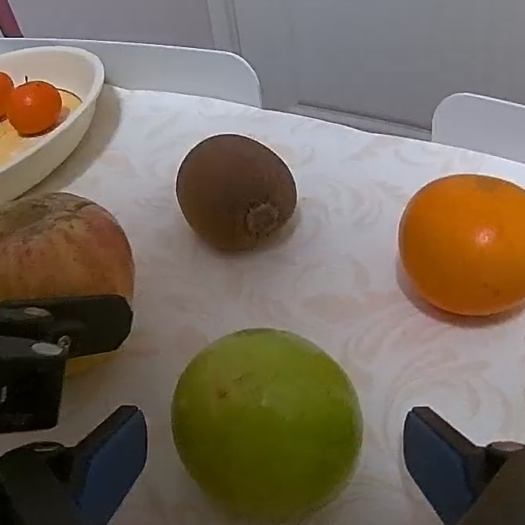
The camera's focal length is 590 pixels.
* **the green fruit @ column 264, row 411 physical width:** 4.9 centimetres.
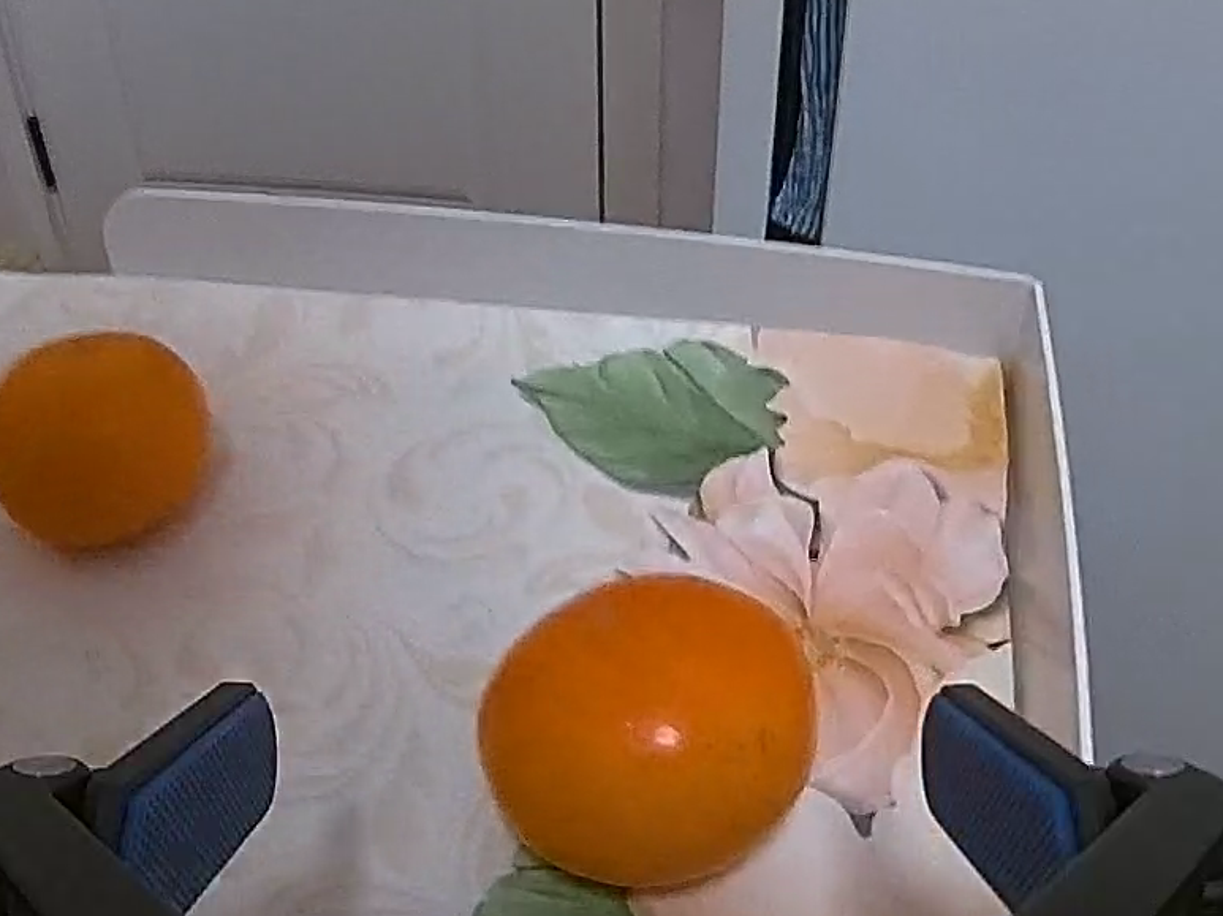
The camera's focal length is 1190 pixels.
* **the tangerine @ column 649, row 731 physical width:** 6.0 centimetres.
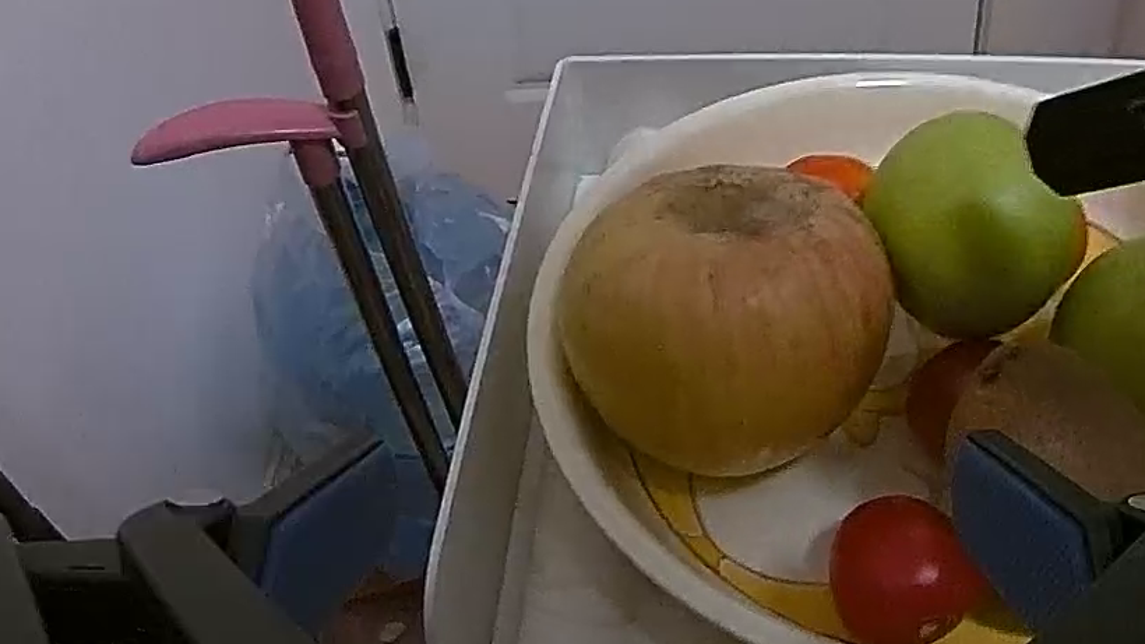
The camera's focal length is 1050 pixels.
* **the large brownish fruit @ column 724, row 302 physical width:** 7.0 centimetres.
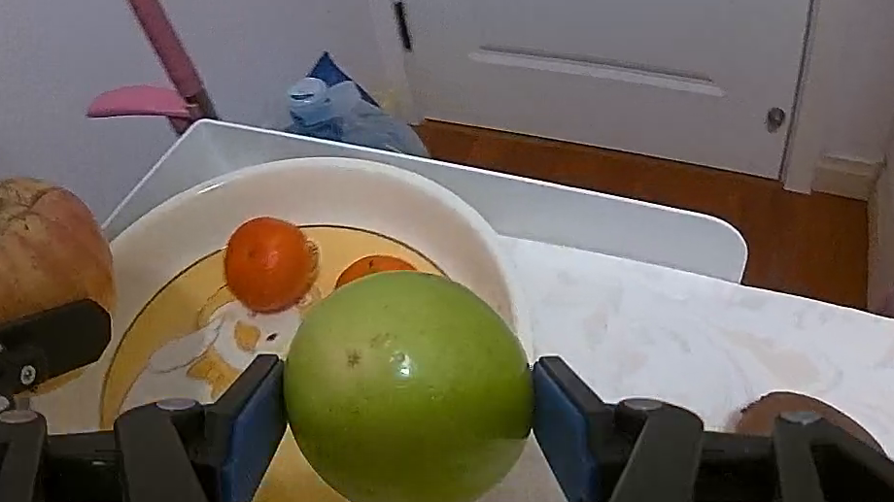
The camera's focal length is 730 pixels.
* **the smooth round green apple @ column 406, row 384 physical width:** 4.3 centimetres.
